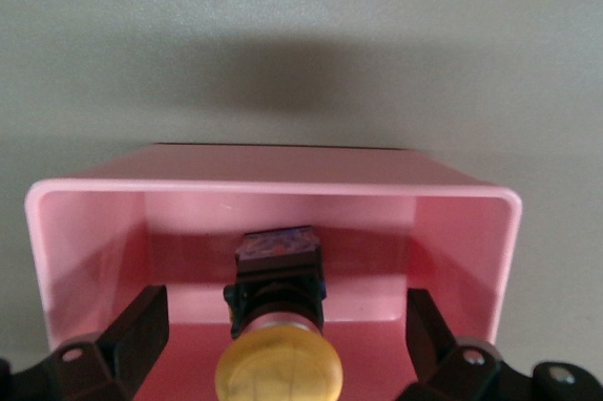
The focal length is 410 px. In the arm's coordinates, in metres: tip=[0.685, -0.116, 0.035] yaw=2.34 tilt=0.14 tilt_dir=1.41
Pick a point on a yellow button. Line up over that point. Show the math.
Yellow button: at (277, 374)
Where the gripper would land: (291, 298)
Error right in the picture ≈ -0.006 m
Error up in the picture ≈ 0.006 m (as if seen from straight overhead; perspective puts the point's pixel below the landing spot)
Picture right, in the arm's axes = (cos(yaw), sin(yaw)) = (cos(2.34), sin(2.34)) = (-0.696, 0.718)
Picture up, in the arm's axes = (-sin(yaw), cos(yaw)) = (-0.718, -0.696)
Move = error right × picture right + error up × picture up = -0.006 × (-0.696, 0.718) + 0.006 × (-0.718, -0.696) = (0.000, -0.008) m
Target = tip + move = (0.685, -0.116) + (0.000, -0.008) = (0.685, -0.124) m
Length of the move = √(0.000² + (-0.008)²) = 0.008 m
Lined up before moving (within 0.02 m)? 0.008 < 0.02, so yes
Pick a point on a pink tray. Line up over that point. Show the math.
Pink tray: at (273, 187)
Where the gripper would land: (291, 298)
Error right in the picture ≈ -0.006 m
Error up in the picture ≈ 0.059 m
Picture right, in the arm's axes = (cos(yaw), sin(yaw)) = (cos(2.34), sin(2.34)) = (-0.696, 0.718)
Picture up, in the arm's axes = (-sin(yaw), cos(yaw)) = (-0.718, -0.696)
Move = error right × picture right + error up × picture up = -0.006 × (-0.696, 0.718) + 0.059 × (-0.718, -0.696) = (-0.038, -0.045) m
Target = tip + move = (0.685, -0.116) + (-0.038, -0.045) = (0.647, -0.161) m
Length of the move = √((-0.038)² + (-0.045)²) = 0.059 m
Lined up before moving (within 0.02 m)? 0.059 ≥ 0.02, so no
